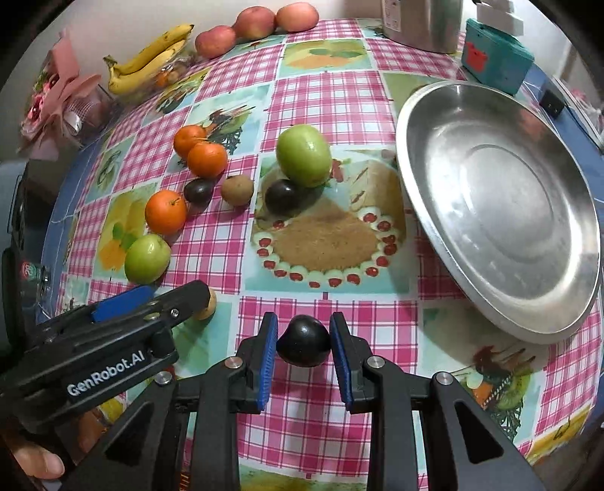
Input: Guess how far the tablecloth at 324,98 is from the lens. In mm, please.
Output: approximately 189 mm
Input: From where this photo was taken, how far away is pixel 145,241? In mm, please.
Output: approximately 157 mm
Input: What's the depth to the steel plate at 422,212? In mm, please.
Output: approximately 114 mm
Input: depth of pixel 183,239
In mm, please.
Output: approximately 185 mm
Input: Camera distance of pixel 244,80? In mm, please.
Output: approximately 227 mm
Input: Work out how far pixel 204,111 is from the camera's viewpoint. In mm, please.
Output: approximately 230 mm
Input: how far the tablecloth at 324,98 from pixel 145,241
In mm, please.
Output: approximately 211 mm
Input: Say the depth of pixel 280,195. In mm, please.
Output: approximately 154 mm
